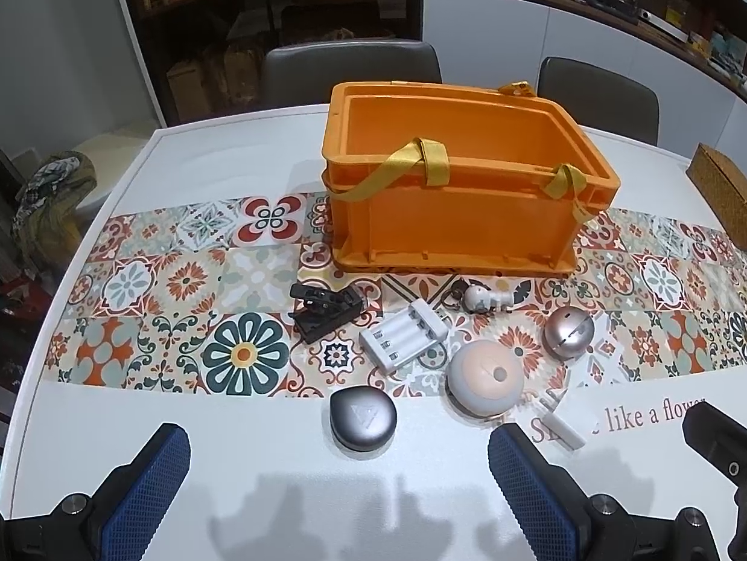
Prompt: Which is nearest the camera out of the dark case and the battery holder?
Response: the dark case

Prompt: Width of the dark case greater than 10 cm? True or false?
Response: false

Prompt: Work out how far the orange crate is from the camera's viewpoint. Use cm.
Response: about 34.0 cm

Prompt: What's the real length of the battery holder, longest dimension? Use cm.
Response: about 7.9 cm

